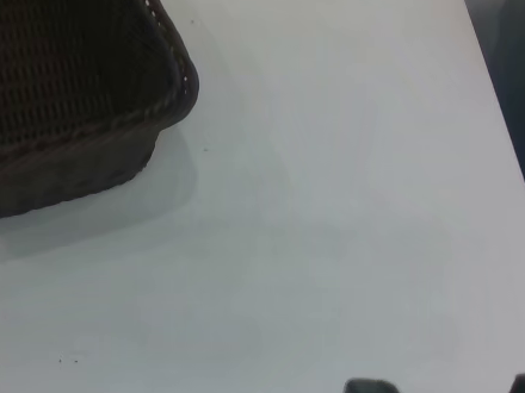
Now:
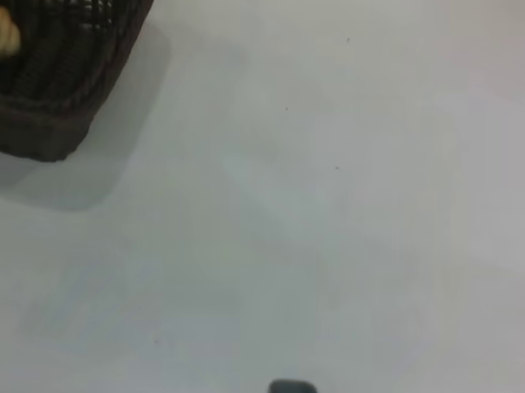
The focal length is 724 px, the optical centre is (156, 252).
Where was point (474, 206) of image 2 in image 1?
[335, 165]
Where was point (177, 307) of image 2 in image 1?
[72, 322]
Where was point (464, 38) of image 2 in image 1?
[298, 5]
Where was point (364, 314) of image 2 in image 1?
[254, 290]
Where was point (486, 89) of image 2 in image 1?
[326, 51]
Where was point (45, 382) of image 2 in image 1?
out of view
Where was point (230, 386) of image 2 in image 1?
[140, 389]
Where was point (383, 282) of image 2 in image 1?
[266, 255]
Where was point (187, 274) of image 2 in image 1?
[77, 286]
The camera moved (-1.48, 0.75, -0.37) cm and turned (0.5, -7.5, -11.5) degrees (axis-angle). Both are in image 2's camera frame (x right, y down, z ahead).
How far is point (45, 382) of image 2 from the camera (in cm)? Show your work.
In image 1: out of view, so can't triangulate
Estimated depth ≈ 44.6 cm
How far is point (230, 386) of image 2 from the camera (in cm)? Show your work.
In image 1: (140, 389)
Lens distortion: small
With the camera's turn undone = (140, 389) rotated by (-0.5, 7.5, 11.5) degrees = (207, 400)
Parallax in x = 207 − 230 = -23 px
Pixels from centre = 207 − 156 = 51 px
Depth = (focal length × move right − pixels from centre × move ahead) / parallax = (724 × (-1.48) − 51 × (-0.37)) / (-23) = (-1071.52 − (-18.87)) / (-23) = -1052.65 / (-23) = 45.8 cm
